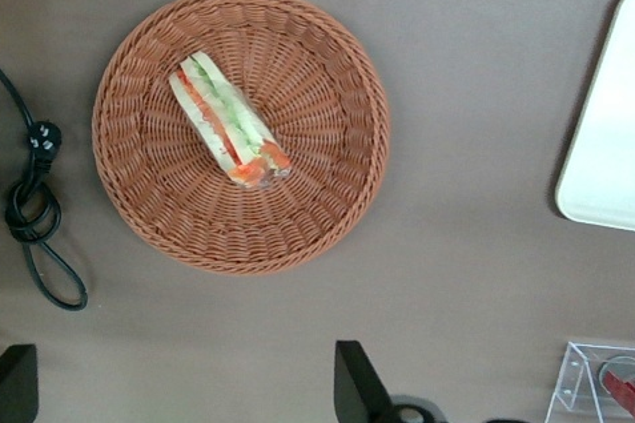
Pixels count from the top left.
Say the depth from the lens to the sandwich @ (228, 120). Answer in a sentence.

Relative to the camera, the sandwich @ (228, 120) sits at a depth of 46.2 cm.

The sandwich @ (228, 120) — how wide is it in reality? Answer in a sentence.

Measured across, the sandwich @ (228, 120) comes to 5.0 cm.

